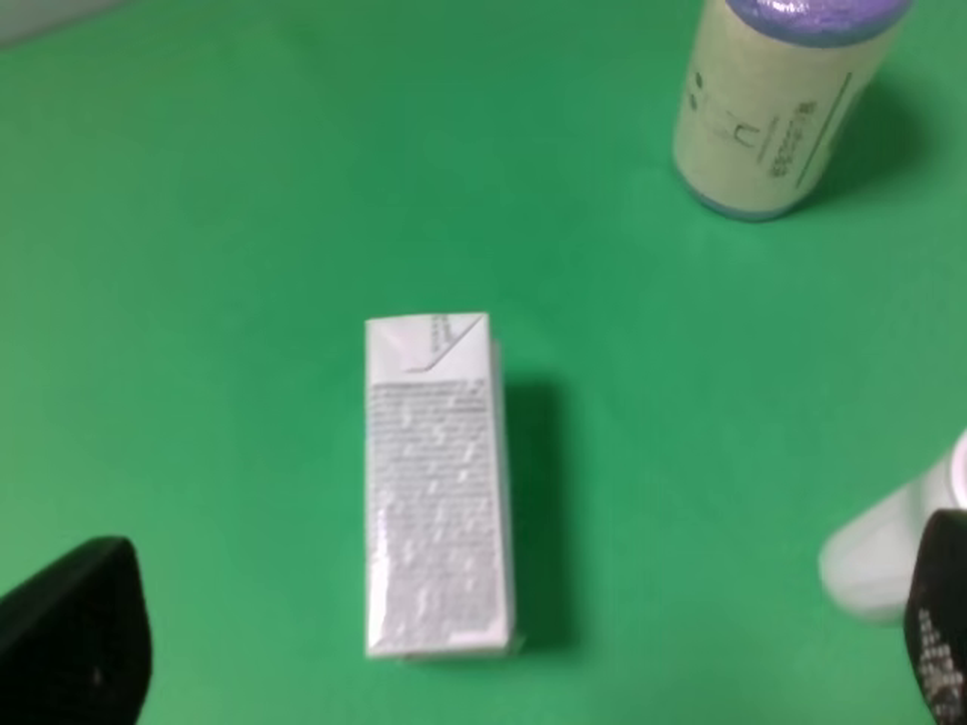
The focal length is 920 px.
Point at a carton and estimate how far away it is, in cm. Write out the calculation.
Location: (435, 482)
Opposite edges: (440, 314), (440, 654)
Size in pixels = 654 − 314 = 340 px
Real size ≈ 10.4 cm
Depth = focal length × real size / size in pixels = 920 × 10.4 / 340 = 28.1 cm
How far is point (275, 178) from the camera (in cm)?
40.3
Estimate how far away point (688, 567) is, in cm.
33.3
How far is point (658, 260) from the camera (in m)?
0.38
